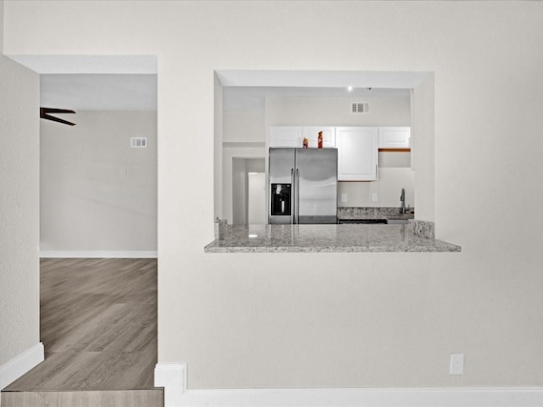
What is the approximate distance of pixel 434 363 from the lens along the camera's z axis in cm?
219

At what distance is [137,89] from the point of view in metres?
5.40

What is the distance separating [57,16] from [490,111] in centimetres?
235

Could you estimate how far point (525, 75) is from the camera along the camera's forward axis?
2184 mm

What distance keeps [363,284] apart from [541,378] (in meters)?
1.09

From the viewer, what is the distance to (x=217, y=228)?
2.27 meters

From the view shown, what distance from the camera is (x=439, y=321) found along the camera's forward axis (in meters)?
2.19

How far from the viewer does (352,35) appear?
2.21 m

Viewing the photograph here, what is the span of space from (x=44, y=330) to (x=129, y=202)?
12.6 feet

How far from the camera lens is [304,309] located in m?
2.21

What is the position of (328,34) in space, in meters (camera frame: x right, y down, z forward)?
(0.31, -0.91, 2.21)

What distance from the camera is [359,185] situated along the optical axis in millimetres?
5759

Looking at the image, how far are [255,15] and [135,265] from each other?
16.0 feet

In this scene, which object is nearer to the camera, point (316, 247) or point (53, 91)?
point (316, 247)

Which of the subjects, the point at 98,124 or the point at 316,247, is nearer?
the point at 316,247

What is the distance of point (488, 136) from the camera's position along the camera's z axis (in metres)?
2.20

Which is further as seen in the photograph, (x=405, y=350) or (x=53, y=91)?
(x=53, y=91)

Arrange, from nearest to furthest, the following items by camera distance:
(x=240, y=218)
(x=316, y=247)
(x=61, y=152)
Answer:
(x=316, y=247) < (x=61, y=152) < (x=240, y=218)

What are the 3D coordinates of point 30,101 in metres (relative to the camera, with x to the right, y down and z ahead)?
(-1.45, -0.61, 2.54)

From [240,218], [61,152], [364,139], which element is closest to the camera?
[364,139]

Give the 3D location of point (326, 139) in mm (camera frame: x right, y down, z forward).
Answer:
(728, -840, 5408)

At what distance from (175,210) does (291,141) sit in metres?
3.42

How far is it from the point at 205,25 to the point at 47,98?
4682 mm
